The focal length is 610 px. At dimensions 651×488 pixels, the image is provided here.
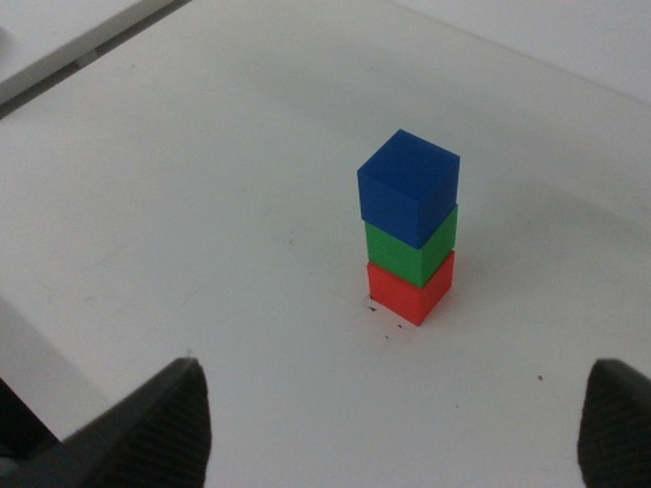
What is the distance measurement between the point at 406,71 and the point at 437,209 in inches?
12.66

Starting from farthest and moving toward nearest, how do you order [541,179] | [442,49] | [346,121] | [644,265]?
[442,49] > [346,121] > [541,179] > [644,265]

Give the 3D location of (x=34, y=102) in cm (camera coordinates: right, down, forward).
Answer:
(-31.8, -15.5, 69.6)

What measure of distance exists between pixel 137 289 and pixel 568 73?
1.619ft

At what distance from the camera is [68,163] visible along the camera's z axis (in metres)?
0.636

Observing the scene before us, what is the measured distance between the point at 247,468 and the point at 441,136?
36.3 cm

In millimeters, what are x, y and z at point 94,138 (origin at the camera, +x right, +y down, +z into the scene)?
(-238, -108, 651)

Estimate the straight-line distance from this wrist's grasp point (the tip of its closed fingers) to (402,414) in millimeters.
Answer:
350

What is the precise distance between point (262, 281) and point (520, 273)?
0.221 metres

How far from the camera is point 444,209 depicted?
41.2cm

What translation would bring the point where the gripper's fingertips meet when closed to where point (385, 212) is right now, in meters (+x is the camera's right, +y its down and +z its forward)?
(0.027, -0.053, 0.289)

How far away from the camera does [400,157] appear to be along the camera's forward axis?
401 millimetres

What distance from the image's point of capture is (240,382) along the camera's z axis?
480mm

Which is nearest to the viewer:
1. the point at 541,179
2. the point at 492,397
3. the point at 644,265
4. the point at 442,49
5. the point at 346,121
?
the point at 492,397

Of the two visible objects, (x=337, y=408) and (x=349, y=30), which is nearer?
(x=337, y=408)

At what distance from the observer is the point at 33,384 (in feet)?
1.639

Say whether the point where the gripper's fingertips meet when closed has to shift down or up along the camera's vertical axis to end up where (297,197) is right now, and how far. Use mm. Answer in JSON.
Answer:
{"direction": "up", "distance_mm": 76}

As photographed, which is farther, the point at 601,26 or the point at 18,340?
the point at 601,26

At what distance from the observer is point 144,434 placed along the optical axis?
89mm

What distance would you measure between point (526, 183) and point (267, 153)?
0.835 ft

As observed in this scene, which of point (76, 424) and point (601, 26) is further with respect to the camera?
point (601, 26)

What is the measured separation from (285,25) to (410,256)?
0.429 m

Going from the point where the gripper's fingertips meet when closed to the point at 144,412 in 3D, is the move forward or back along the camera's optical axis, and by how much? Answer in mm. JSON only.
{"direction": "back", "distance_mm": 25}

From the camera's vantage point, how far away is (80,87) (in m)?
0.702

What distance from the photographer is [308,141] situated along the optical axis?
2.046 feet

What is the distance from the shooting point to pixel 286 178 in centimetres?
59.6

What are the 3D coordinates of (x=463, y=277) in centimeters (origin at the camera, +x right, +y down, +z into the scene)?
(11.7, 2.8, 51.6)
